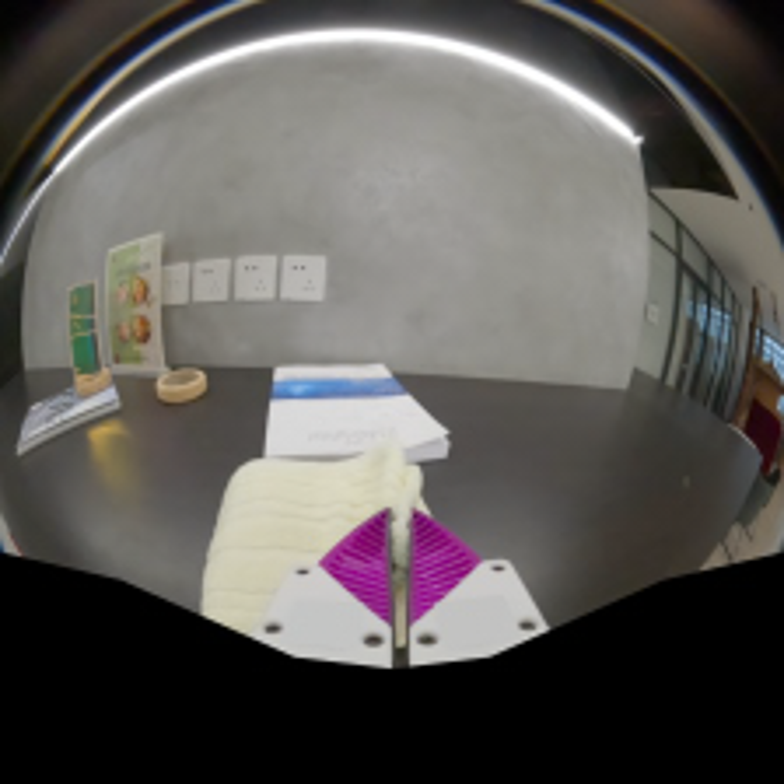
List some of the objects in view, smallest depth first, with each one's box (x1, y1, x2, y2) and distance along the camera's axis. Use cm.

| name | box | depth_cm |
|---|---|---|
| white blue book | [266, 364, 448, 462] | 41.0 |
| beige tape roll | [158, 368, 206, 402] | 41.6 |
| white wall socket | [161, 262, 192, 304] | 50.4 |
| white wall socket | [192, 259, 231, 301] | 51.7 |
| white wall socket | [234, 256, 276, 301] | 53.4 |
| white wall socket | [280, 256, 326, 301] | 55.2 |

